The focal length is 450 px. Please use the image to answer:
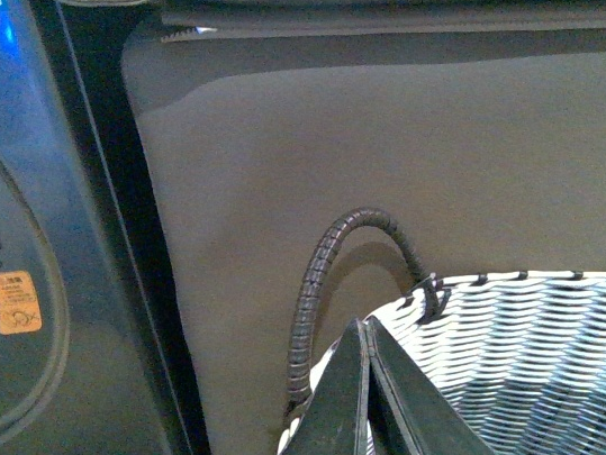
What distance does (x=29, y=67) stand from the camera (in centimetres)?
25.4

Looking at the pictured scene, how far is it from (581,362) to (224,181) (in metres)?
0.34

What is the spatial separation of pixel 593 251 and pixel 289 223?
231 millimetres

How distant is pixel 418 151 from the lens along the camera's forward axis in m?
0.29

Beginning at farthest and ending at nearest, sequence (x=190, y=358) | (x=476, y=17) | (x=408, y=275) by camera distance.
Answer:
(x=190, y=358), (x=408, y=275), (x=476, y=17)

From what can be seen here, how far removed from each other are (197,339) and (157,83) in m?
0.23

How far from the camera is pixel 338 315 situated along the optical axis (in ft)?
1.23

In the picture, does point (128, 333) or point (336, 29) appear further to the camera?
point (128, 333)

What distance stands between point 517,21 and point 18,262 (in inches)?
14.64

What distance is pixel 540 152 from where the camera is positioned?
29.3 cm

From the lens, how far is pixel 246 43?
266 millimetres

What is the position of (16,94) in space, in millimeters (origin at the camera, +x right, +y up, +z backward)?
(-166, 77, -261)

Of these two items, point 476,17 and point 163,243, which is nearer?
point 476,17

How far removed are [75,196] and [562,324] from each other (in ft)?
1.25

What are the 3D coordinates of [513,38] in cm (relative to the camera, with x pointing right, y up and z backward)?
(12.4, 11.2, -25.9)

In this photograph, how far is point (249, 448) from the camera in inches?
19.35

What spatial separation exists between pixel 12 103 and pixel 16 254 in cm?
11.8

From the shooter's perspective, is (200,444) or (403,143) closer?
(403,143)

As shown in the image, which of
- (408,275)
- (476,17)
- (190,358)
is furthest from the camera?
(190,358)

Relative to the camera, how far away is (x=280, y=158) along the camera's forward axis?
30.0cm

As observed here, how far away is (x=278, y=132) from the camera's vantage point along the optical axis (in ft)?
0.96

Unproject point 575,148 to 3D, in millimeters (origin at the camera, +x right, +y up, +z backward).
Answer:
(182, 53, -292)

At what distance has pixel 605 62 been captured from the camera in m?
0.26
